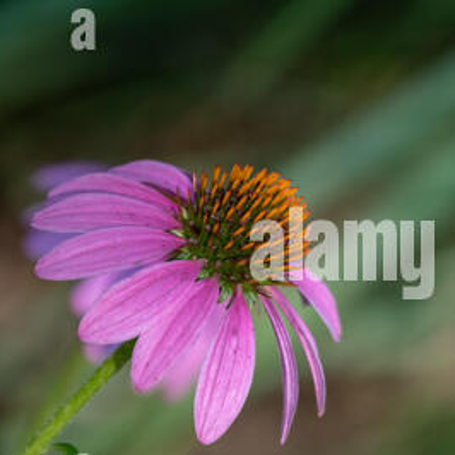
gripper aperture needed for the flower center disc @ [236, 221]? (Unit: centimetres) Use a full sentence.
The flower center disc @ [236, 221] has a width of 3.0 centimetres.

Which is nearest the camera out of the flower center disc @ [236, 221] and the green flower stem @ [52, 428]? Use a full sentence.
Of the flower center disc @ [236, 221] and the green flower stem @ [52, 428], the lower depth value goes to the green flower stem.

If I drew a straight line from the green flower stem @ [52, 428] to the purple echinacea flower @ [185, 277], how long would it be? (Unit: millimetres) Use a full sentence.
The segment joining the green flower stem @ [52, 428] and the purple echinacea flower @ [185, 277] has a length of 46 millimetres.

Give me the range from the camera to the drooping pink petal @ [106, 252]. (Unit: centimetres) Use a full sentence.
The drooping pink petal @ [106, 252] is at a depth of 25.0 centimetres.

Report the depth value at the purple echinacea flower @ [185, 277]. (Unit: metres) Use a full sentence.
From the viewpoint of this photo, the purple echinacea flower @ [185, 277] is 0.258 metres away.

